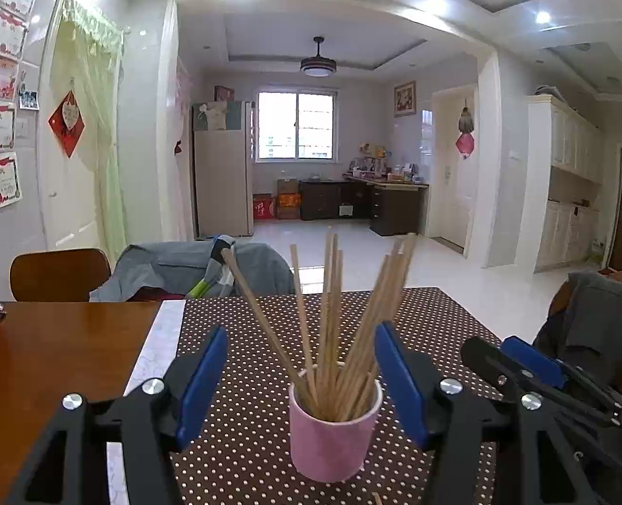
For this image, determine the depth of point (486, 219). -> 277.0 cm
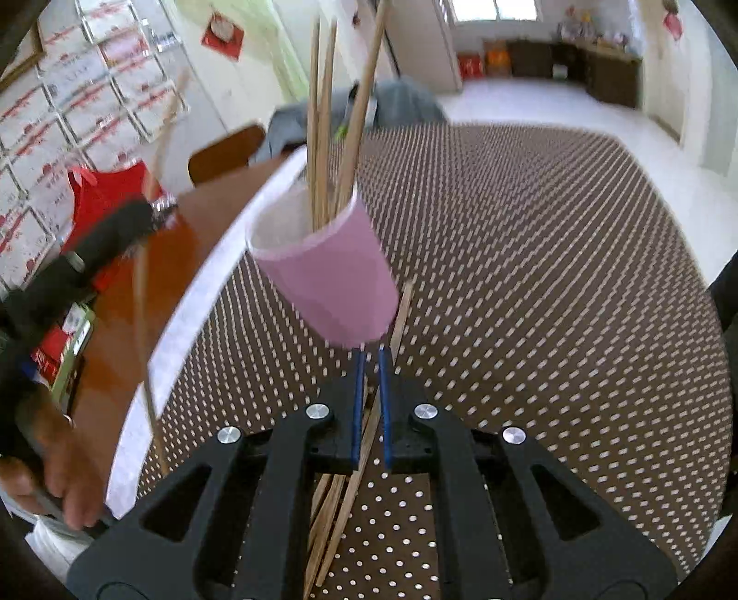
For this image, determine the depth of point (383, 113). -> 58.8 cm
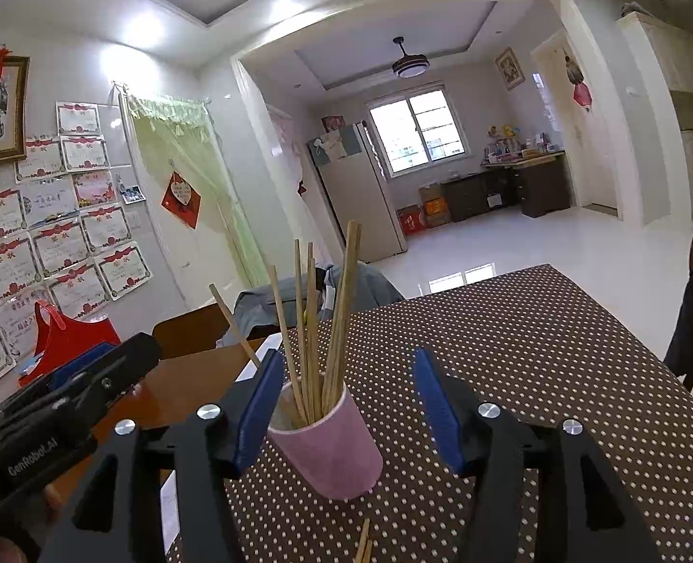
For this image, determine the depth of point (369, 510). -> 22.9 cm
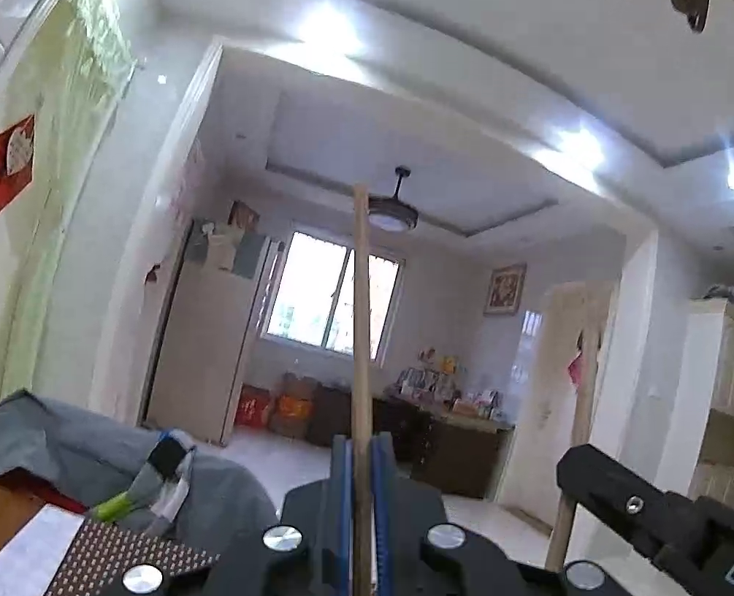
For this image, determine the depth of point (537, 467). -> 334.7 cm
